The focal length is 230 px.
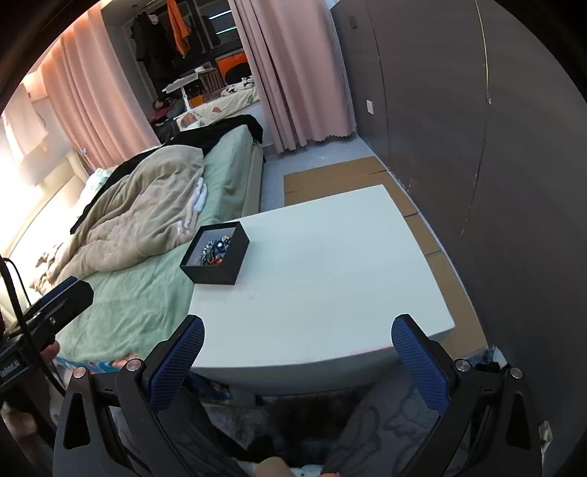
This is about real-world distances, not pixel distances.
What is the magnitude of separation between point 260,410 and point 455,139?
1.09 meters

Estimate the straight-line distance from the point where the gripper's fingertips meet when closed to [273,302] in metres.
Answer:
0.25

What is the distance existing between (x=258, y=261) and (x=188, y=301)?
17.1cm

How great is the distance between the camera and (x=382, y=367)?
1.117 ft

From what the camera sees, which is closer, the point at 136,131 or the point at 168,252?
the point at 168,252

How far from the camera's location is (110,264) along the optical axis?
538mm

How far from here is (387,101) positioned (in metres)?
0.92

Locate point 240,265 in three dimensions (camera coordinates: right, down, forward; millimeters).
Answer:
(-111, 25, 438)

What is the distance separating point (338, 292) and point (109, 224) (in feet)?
2.99

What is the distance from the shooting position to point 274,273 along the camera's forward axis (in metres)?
0.41

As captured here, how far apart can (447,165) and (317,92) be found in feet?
4.02

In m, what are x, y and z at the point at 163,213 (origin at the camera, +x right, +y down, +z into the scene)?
(-0.402, -0.118, 0.593)

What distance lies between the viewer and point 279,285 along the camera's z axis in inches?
15.27

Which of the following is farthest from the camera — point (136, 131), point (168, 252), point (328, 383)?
point (136, 131)

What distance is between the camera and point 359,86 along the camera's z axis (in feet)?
3.96

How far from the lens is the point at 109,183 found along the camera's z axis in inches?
29.00

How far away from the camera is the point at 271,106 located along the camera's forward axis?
1.43 m

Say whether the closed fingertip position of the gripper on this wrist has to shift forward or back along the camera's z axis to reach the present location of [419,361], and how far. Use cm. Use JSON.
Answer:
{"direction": "back", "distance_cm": 5.4}

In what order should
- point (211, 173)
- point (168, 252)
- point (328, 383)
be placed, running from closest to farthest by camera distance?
point (328, 383) < point (168, 252) < point (211, 173)

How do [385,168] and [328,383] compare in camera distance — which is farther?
[385,168]

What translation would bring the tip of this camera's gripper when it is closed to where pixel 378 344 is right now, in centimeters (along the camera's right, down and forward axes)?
(10.9, 8.7, 14.2)

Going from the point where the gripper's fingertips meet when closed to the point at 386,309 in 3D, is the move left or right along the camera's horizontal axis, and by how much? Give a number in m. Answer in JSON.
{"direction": "right", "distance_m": 0.129}

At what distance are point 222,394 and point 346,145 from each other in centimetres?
179.9

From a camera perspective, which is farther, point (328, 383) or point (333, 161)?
point (333, 161)

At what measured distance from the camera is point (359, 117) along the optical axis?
1486 mm

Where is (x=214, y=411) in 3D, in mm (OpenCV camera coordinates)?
(-290, 560, 613)

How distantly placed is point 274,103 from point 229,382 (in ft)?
5.57
